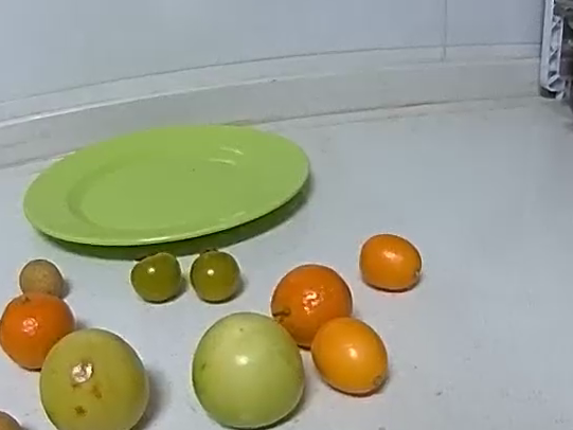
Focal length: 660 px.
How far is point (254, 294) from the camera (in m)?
0.380
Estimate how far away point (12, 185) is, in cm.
54.6
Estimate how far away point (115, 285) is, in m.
0.396
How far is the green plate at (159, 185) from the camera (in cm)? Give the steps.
Real size ≈ 22.1 cm
Edges: (24, 213), (306, 156)
Size in pixels = sqrt((306 - 24)^2 + (213 - 156)^2) = 288 px
Depth = focal length * real size / size in pixels = 660 * 22.1 / 288 = 50.6 cm
